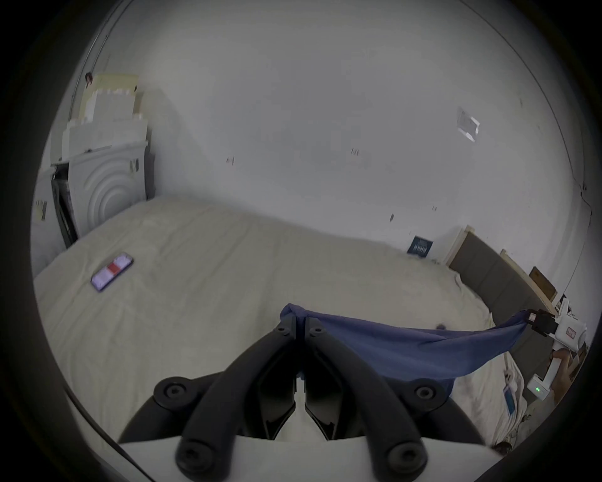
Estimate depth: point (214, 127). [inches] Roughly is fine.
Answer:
31
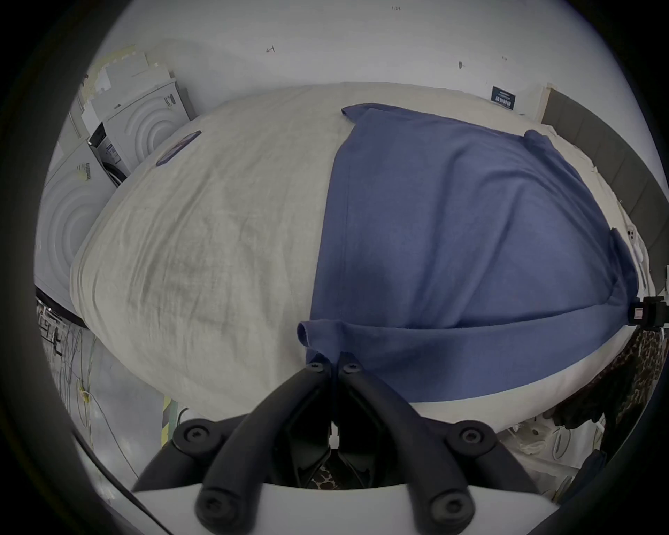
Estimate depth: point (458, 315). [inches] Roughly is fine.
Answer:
5
